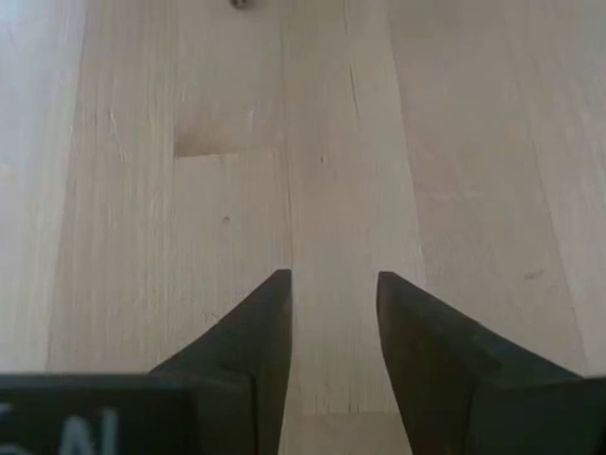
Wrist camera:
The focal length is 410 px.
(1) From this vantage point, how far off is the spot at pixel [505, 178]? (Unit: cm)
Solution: Approximately 15.2 centimetres
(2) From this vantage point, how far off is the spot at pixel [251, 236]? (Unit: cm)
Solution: Approximately 15.5 centimetres
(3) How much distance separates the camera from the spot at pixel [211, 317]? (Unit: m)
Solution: Approximately 0.146 metres
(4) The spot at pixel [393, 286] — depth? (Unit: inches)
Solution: Approximately 3.9 inches
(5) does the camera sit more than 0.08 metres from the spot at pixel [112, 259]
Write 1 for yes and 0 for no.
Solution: 1
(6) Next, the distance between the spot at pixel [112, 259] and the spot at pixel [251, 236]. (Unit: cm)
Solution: Approximately 5.5 centimetres
